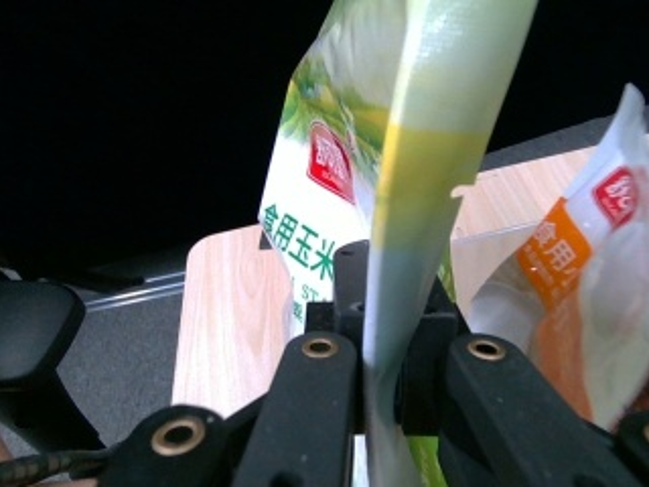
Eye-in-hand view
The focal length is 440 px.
range the spot at pixel x=278, y=345 to the spot at pixel x=27, y=323 (m):
0.19
dist the spot at pixel x=88, y=356 to the spot at pixel x=548, y=114 (m):
1.29
the spot at pixel x=278, y=345 depth (from camera) (m):
0.35
the spot at pixel x=98, y=285 camera range (m):
1.25
distance the spot at pixel x=258, y=295 to the spot at pixel x=424, y=358 (m):
0.32
viewer distance to the spot at pixel x=88, y=356 (m):
1.16
